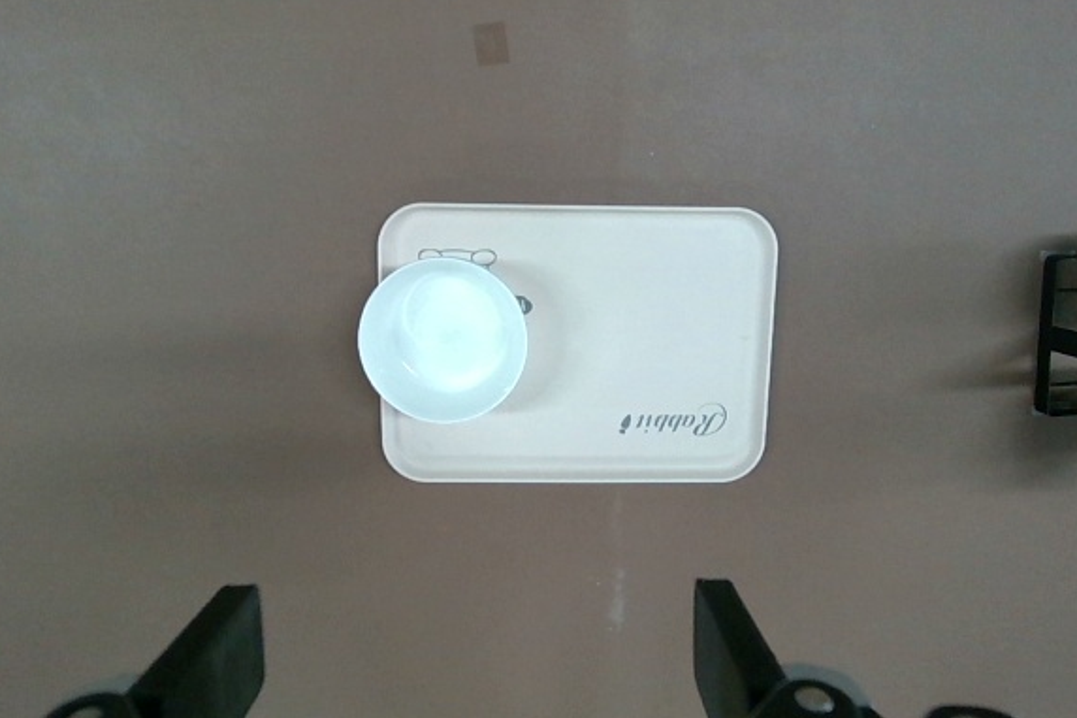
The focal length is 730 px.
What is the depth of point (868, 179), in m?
0.561
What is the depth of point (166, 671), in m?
0.116
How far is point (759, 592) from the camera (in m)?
0.614
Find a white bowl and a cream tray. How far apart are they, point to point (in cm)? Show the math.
White bowl: pixel (445, 338), depth ≈ 55.2 cm
Cream tray: pixel (652, 330), depth ≈ 57.4 cm
Gap across the image ≈ 16.0 cm
Depth gap = 57.4 - 55.2 = 2.2 cm
Distance = √(gap across the image² + depth gap²) = √(16.0² + 2.2²) = 16.2 cm
